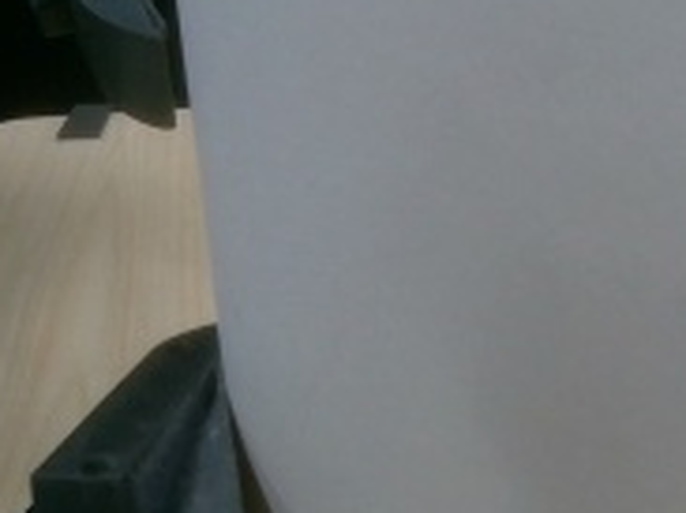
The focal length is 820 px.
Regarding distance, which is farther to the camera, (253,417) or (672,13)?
(253,417)

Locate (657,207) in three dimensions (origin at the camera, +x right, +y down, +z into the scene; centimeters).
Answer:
(1.9, -0.3, 4.8)

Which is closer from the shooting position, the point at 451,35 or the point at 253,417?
the point at 451,35

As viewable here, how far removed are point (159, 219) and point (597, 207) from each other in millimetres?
310

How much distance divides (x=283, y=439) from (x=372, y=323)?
0.015 meters

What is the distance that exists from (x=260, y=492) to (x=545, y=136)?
0.131 ft

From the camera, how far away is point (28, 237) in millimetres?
343

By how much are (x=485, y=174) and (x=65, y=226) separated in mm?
322

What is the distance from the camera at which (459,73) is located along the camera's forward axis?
4.8 cm

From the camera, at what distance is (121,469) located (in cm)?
6.2

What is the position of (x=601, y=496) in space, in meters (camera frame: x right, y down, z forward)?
(0.018, 0.017, 0.055)

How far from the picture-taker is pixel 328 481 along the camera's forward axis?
0.063m

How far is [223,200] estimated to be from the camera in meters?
0.064

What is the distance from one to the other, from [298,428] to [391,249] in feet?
0.060

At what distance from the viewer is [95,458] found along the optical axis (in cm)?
6.4

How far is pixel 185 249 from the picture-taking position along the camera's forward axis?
326mm

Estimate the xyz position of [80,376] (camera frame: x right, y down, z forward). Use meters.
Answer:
(-0.080, 0.037, 0.261)

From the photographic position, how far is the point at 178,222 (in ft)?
1.125

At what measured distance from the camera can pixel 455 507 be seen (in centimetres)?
5.7
